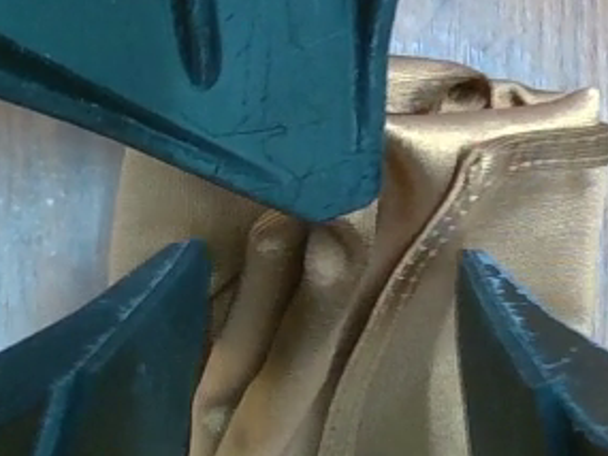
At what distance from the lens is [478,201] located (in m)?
0.148

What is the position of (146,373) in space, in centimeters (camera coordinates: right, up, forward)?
(-2.0, -1.8, 10.9)

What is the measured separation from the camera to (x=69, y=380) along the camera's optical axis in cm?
9.1

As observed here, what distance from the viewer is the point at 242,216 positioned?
158mm

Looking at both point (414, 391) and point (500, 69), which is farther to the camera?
point (500, 69)

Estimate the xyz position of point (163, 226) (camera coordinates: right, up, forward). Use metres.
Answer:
(-0.027, 0.001, 0.165)

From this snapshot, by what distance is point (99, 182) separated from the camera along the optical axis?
16.9cm

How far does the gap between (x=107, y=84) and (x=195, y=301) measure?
56 millimetres

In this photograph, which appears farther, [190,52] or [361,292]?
[361,292]

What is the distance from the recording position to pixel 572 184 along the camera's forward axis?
0.510 ft

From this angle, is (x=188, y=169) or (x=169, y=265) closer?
(x=188, y=169)

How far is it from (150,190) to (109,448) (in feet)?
0.257

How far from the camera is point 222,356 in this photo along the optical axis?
0.156 m

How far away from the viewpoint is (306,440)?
0.490 feet

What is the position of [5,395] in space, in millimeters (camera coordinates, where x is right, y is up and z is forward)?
(-29, -16, 86)

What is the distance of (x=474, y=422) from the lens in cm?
12.0

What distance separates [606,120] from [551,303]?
4.8cm

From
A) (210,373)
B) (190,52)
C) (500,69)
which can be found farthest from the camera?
(500,69)

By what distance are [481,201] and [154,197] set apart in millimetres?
64

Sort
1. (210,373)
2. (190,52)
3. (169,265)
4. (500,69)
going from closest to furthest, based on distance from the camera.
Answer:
(190,52), (169,265), (210,373), (500,69)

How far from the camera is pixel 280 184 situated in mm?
109
